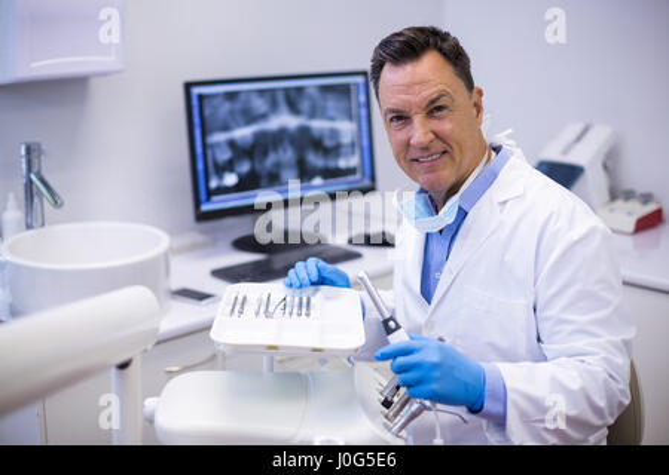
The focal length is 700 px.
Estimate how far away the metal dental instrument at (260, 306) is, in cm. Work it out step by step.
Opposite edges: (263, 298), (256, 316)
Actual size parallel to the image plane ≈ 2.6 cm
Size in pixels = √((263 - 256)² + (316 - 298)²) = 19 px
Distance = focal length × actual size / size in pixels = 700 × 2.6 / 19 = 95.8 cm
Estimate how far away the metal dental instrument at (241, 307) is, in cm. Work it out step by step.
Opposite edges: (244, 295), (239, 316)
Actual size parallel to the image plane ≈ 2.8 cm
Size in pixels = √((244 - 239)² + (316 - 295)²) = 22 px
Distance = focal length × actual size / size in pixels = 700 × 2.8 / 22 = 89.1 cm
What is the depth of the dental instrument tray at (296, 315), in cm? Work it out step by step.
Opposite edges: (213, 319), (364, 326)
Actual size parallel to the image plane ≈ 19.4 cm
Size in pixels = √((364 - 213)² + (326 - 319)²) = 151 px
Distance = focal length × actual size / size in pixels = 700 × 19.4 / 151 = 89.9 cm
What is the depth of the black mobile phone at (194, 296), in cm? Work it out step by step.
Opposite edges: (171, 290), (215, 300)
Actual size parallel to the image plane ≈ 11.2 cm
Size in pixels = √((215 - 171)² + (300 - 290)²) = 45 px
Distance = focal length × actual size / size in pixels = 700 × 11.2 / 45 = 174.2 cm
